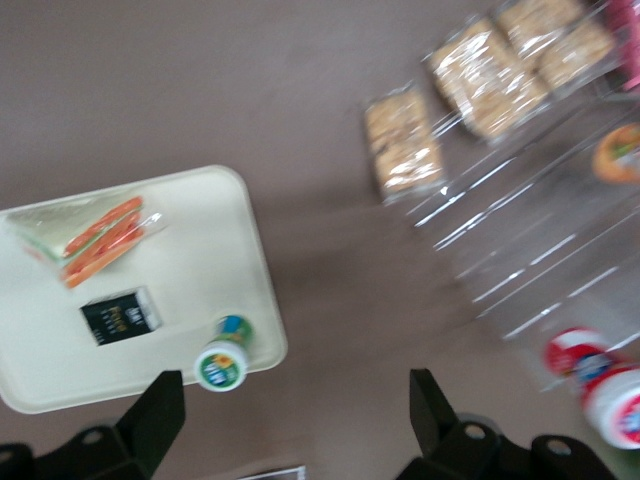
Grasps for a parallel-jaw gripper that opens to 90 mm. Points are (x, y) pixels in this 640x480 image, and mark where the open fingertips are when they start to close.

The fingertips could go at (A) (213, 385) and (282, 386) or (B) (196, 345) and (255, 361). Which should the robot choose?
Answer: B

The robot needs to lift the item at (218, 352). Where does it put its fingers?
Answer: [[194, 344], [256, 365]]

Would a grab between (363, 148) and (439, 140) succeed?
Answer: Yes

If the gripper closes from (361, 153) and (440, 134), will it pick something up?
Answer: Yes

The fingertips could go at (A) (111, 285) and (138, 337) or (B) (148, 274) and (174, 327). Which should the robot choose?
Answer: A

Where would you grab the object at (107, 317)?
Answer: [[112, 284], [136, 338]]

